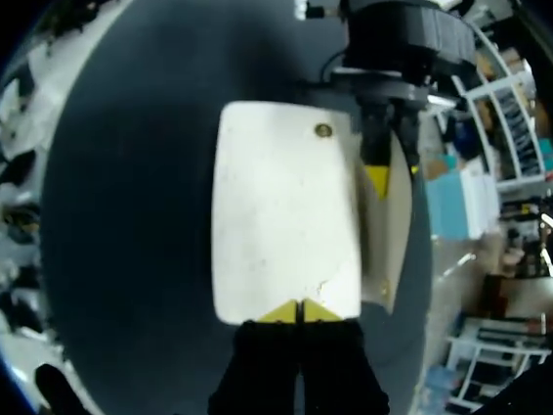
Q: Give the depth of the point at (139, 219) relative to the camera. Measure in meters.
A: 0.185 m, roughly.
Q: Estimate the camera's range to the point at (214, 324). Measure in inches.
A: About 7.8 in.
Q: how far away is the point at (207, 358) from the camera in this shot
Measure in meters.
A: I'd estimate 0.184 m.
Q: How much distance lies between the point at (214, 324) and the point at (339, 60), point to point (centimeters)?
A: 50.1 cm
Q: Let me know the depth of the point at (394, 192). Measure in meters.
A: It's roughly 0.151 m from the lens.
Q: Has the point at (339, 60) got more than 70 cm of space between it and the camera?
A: No
